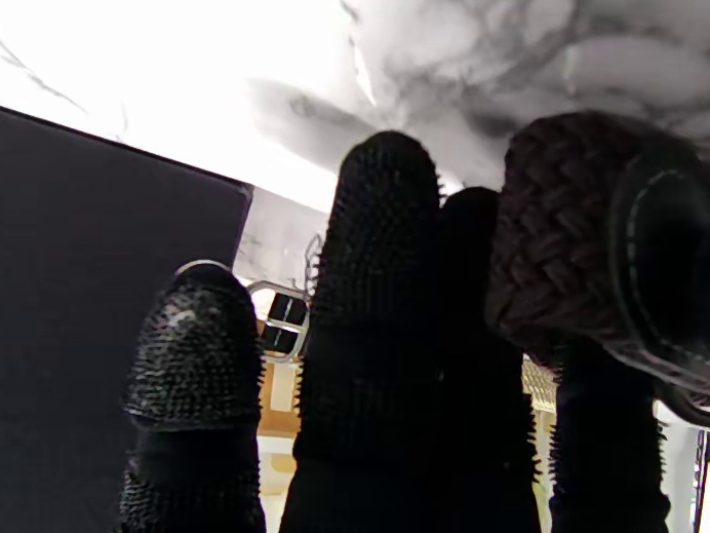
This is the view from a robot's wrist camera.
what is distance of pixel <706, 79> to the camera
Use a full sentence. Along the camera's viewing axis, pixel <706, 79> is 68 mm out.
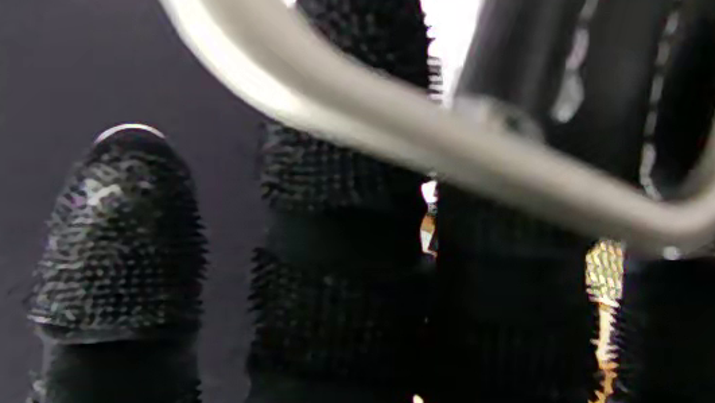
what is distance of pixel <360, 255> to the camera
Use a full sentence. Along the camera's viewing axis, pixel <360, 255> is 85 mm out.
